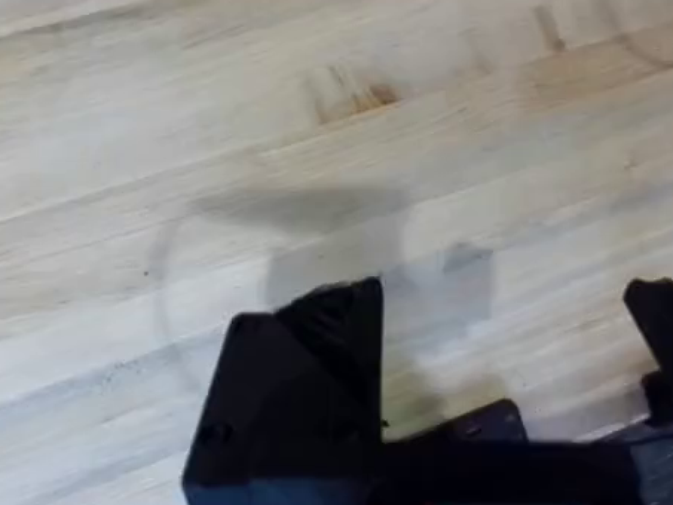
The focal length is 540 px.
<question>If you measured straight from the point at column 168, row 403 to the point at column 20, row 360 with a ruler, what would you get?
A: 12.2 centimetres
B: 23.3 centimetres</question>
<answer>A</answer>
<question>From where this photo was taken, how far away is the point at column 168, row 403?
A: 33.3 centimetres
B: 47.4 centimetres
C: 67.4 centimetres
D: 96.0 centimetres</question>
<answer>B</answer>
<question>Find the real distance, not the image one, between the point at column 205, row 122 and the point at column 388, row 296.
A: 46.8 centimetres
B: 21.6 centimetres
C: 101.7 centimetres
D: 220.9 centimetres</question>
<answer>B</answer>
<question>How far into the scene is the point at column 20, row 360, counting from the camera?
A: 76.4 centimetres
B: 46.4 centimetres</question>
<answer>B</answer>
